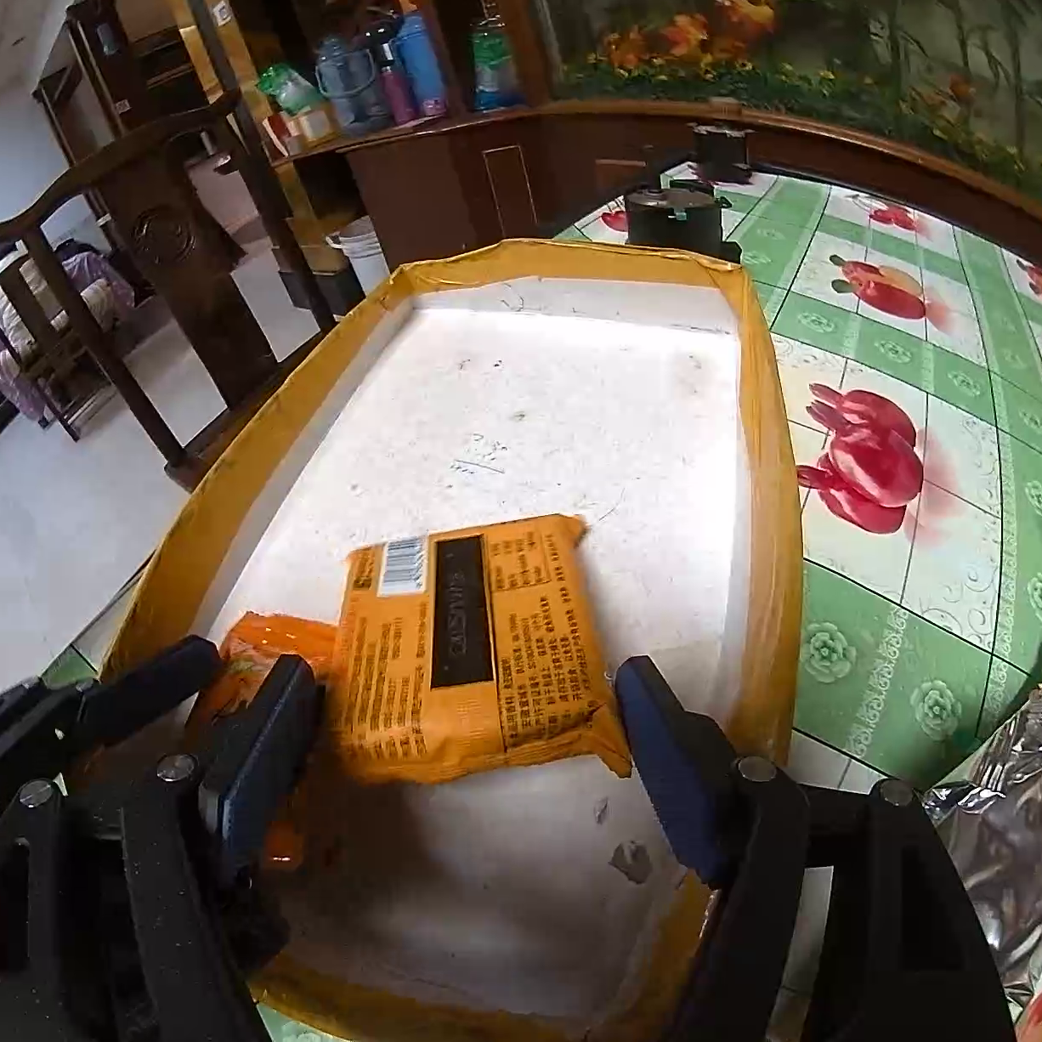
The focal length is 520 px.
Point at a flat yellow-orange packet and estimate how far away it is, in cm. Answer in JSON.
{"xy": [471, 635], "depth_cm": 12.9}
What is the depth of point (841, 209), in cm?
32.4
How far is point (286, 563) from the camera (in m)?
0.200
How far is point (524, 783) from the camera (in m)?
0.133
